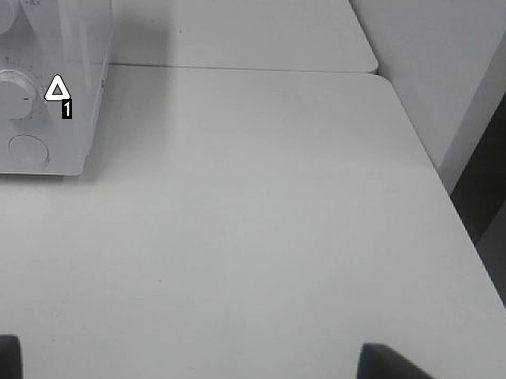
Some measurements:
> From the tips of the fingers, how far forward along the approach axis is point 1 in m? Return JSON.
{"value_m": 0.364}
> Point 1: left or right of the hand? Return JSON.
{"value": "left"}
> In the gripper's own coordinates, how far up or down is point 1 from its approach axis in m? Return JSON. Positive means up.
{"up_m": 0.029}
